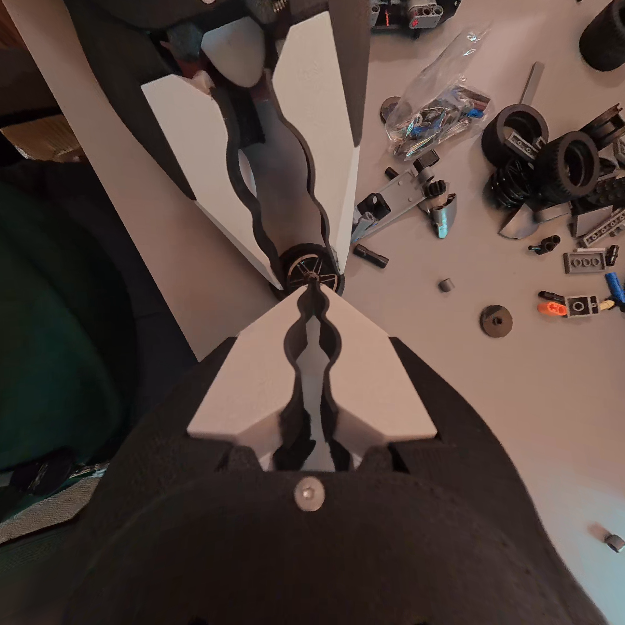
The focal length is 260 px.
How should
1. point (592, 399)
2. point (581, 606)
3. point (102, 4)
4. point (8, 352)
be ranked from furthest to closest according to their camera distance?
point (592, 399) → point (8, 352) → point (102, 4) → point (581, 606)

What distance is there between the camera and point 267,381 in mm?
77

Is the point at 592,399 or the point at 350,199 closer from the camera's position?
the point at 350,199

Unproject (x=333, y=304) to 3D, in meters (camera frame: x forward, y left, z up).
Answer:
(0.113, -0.009, 0.003)

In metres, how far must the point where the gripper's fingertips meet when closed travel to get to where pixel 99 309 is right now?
0.225

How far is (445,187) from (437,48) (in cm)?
12.4

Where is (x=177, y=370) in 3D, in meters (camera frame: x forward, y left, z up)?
(0.318, 0.163, -0.070)

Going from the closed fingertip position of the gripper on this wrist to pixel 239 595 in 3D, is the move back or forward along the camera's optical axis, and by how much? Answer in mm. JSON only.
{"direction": "back", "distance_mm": 114}

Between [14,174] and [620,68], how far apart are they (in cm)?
61.3

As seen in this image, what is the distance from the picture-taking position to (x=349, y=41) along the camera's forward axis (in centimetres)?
9.1

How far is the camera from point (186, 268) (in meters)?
0.171

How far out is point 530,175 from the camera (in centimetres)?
18.5

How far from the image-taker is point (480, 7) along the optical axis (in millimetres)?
209

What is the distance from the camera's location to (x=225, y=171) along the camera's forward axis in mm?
112

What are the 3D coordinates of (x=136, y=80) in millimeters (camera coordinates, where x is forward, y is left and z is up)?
(94, 63, 83)

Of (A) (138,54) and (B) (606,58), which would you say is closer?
(A) (138,54)

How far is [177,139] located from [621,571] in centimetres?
38.4

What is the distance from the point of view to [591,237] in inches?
7.78

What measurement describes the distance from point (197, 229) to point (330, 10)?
0.128 metres

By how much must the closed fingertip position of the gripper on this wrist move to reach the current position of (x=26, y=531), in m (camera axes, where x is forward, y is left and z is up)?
(0.233, 0.421, -0.337)

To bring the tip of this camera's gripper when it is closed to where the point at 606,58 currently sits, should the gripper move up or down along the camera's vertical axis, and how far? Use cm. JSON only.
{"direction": "up", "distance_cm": 18.7}

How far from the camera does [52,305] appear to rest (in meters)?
0.201

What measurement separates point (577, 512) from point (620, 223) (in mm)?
215

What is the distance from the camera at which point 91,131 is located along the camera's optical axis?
0.170 m

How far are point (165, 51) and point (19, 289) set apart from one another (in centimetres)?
19.1

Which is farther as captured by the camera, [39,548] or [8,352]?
[39,548]

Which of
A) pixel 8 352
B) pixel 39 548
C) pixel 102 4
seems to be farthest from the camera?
pixel 39 548
